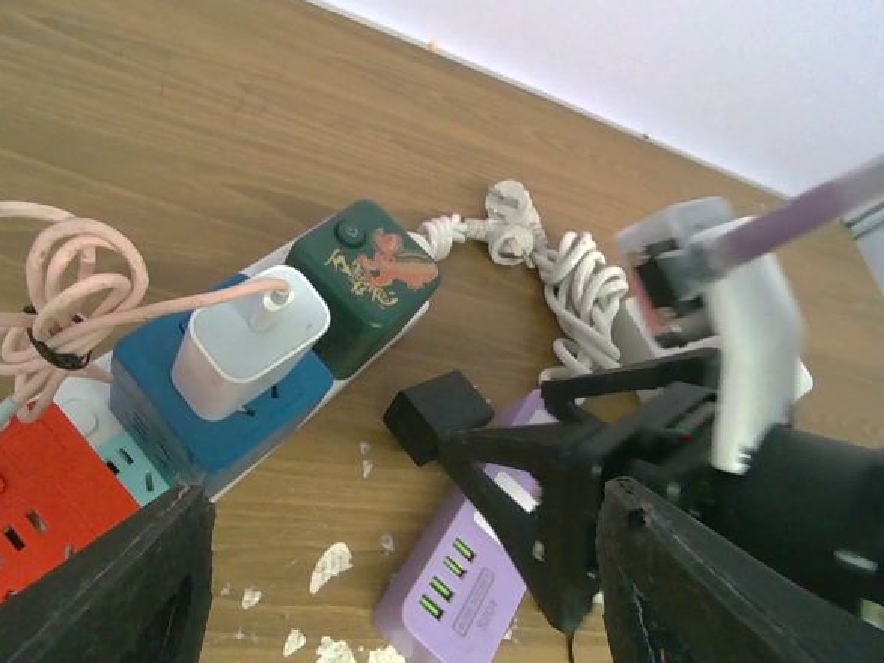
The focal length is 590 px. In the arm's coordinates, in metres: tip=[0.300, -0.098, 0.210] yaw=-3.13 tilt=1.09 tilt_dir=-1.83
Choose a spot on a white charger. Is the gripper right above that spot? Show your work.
White charger: at (243, 342)
Where the gripper would land: (191, 625)
Offset right in the image ≈ -0.018 m (measured parallel to the ground, though from here the point appears right of the landing spot)
Offset up in the image ≈ 0.062 m
Image right, in the arm's axes = (cos(yaw), sin(yaw)) = (cos(-3.13), sin(-3.13)) = (-1.000, -0.012)
Image up, in the arm's axes = (-sin(yaw), cos(yaw)) = (0.012, -1.000)
Move = offset right * image right + offset up * image up = -0.018 * (-1.000, -0.012) + 0.062 * (0.012, -1.000) = (0.019, -0.062) m
Goal = tip + move = (0.300, -0.098) + (0.019, -0.062) = (0.319, -0.160) m
Distance to move = sqrt(0.019^2 + (-0.062)^2) = 0.065 m
Lined up (within 0.02 m)? 0.065 >= 0.02, so no
